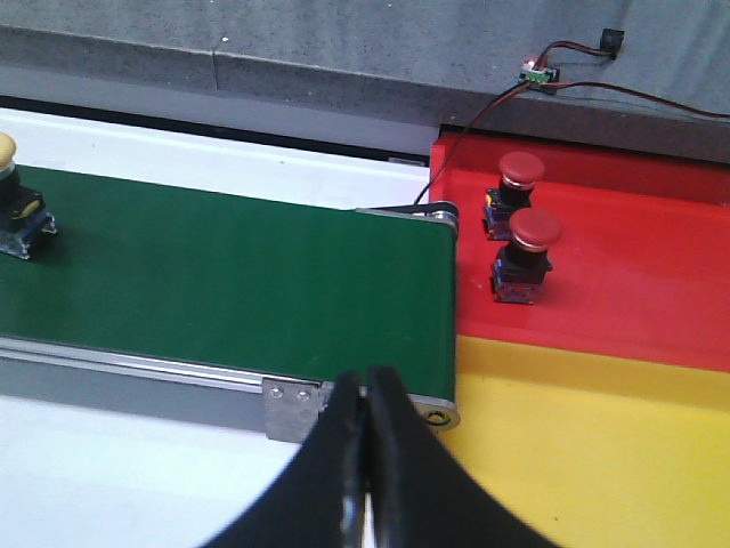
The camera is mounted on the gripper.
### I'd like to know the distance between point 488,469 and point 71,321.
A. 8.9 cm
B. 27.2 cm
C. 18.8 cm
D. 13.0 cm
B

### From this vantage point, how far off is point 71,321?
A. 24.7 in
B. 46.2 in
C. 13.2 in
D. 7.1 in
C

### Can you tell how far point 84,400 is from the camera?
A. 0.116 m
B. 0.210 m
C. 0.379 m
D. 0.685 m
C

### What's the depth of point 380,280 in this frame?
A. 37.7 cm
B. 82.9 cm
A

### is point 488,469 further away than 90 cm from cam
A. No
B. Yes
A

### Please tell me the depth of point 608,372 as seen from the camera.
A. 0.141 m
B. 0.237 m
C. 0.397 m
C

